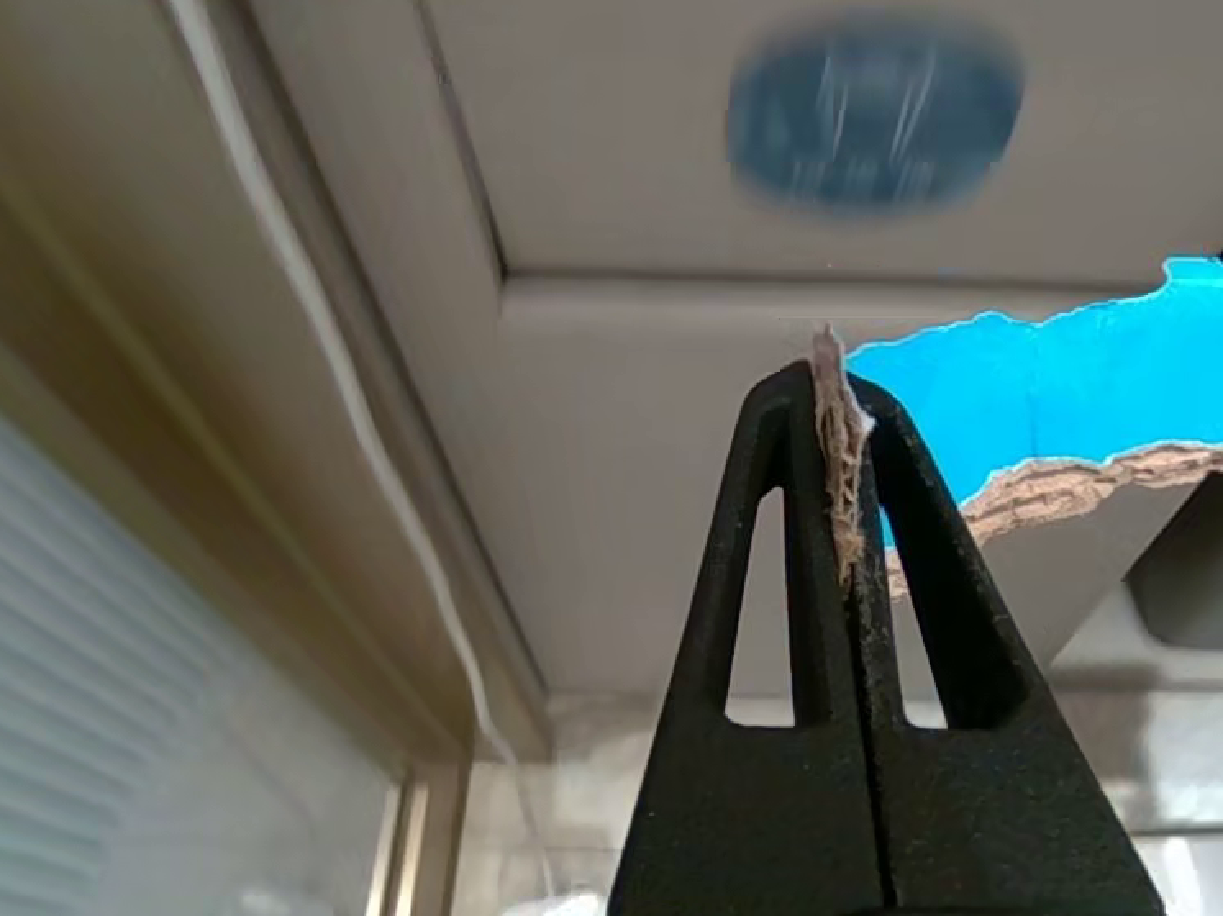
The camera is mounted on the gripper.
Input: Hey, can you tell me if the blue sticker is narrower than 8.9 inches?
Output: yes
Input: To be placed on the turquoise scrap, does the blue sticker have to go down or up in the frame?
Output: down
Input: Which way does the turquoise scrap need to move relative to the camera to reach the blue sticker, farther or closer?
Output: farther
